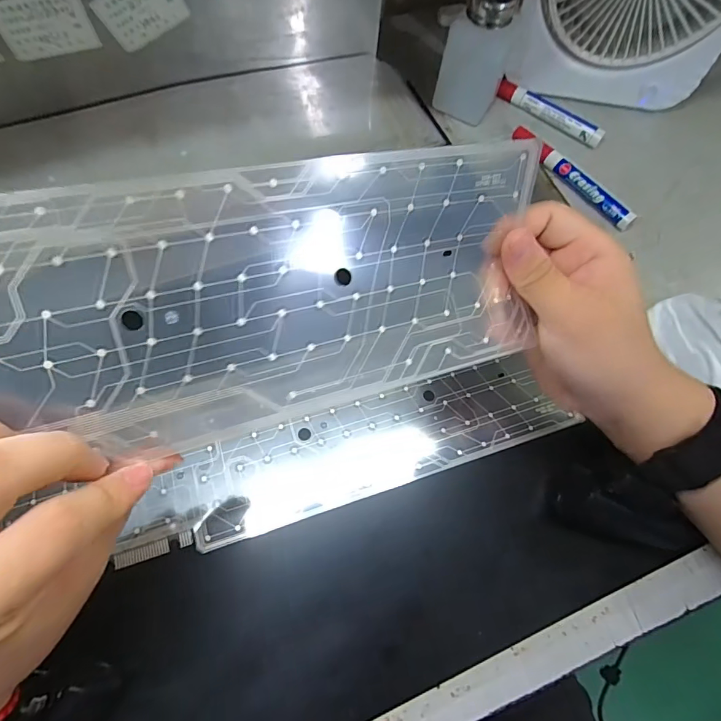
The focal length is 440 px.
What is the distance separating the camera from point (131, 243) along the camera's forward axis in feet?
0.57

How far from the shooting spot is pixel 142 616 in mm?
251

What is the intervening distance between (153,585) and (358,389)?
17.6cm

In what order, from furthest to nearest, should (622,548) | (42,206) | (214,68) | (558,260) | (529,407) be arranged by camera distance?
(214,68)
(529,407)
(622,548)
(558,260)
(42,206)

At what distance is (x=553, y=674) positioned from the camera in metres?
0.26

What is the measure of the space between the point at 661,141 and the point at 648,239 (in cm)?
13.2

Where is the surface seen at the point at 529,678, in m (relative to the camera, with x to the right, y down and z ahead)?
(0.098, 0.185, 0.253)

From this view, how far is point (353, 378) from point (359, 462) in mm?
102

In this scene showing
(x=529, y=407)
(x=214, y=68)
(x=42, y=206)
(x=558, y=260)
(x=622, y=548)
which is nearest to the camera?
(x=42, y=206)

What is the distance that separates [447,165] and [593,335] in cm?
11.5

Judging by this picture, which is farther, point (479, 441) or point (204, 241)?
point (479, 441)

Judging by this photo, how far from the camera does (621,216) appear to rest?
38.5cm

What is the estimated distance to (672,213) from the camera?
0.40 m

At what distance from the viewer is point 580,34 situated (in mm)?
404

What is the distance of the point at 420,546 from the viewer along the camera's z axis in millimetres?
278

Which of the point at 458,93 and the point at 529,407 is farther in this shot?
the point at 458,93

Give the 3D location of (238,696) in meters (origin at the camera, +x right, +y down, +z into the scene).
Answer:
(-0.066, 0.183, 0.237)

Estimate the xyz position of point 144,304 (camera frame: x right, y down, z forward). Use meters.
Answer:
(-0.089, -0.023, 0.179)

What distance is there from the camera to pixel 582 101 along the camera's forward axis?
454 millimetres

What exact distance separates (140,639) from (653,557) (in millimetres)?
302

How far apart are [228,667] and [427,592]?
0.396 feet

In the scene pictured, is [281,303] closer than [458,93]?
Yes

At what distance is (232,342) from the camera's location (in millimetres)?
193
